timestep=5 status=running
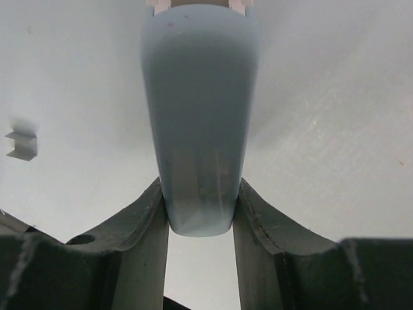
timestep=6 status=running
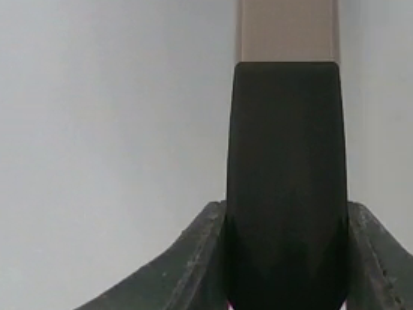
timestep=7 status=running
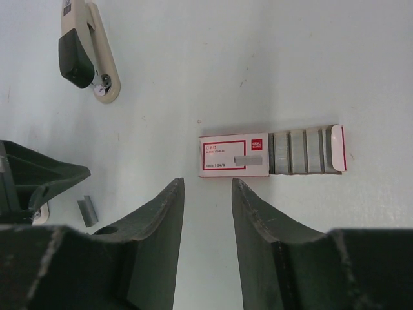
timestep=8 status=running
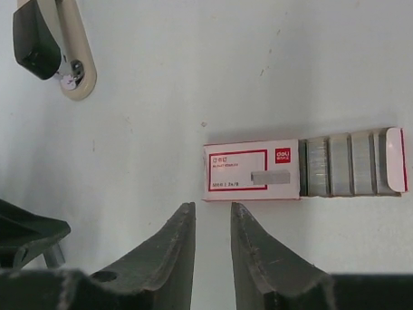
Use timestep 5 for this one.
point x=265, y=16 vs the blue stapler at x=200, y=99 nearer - The blue stapler at x=200, y=99.
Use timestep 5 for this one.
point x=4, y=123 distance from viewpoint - 6.9 inches.
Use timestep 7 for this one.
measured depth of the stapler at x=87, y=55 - 10.9 inches.
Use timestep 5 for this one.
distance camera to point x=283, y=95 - 5.8 inches.
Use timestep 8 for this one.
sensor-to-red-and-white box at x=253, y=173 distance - 9.2 inches.
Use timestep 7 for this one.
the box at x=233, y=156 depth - 9.1 inches.
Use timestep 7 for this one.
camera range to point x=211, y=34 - 10.6 inches.
